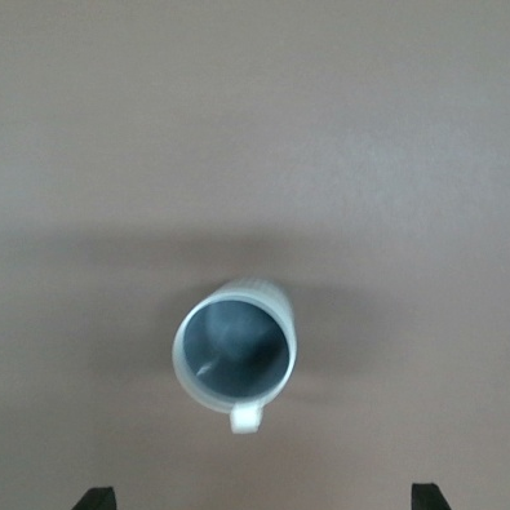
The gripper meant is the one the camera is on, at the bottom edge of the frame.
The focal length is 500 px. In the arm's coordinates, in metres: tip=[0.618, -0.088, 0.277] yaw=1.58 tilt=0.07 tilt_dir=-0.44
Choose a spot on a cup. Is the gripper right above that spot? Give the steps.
Cup: at (235, 342)
Going straight down, the gripper lands at: (288, 348)
Error right in the picture ≈ -0.047 m
Error up in the picture ≈ -0.015 m
Picture right, in the arm's axes = (cos(yaw), sin(yaw)) = (cos(1.58), sin(1.58)) = (-0.009, 1.000)
Picture up, in the arm's axes = (-sin(yaw), cos(yaw)) = (-1.000, -0.009)
Move = error right × picture right + error up × picture up = -0.047 × (-0.009, 1.000) + (-0.015) × (-1.000, -0.009) = (0.015, -0.047) m
New position = tip + move = (0.618, -0.088) + (0.015, -0.047) = (0.633, -0.135) m
Distance to move = √(0.015² + (-0.047)²) = 0.049 m
Lined up (within 0.02 m)? 0.049 ≥ 0.02, so no
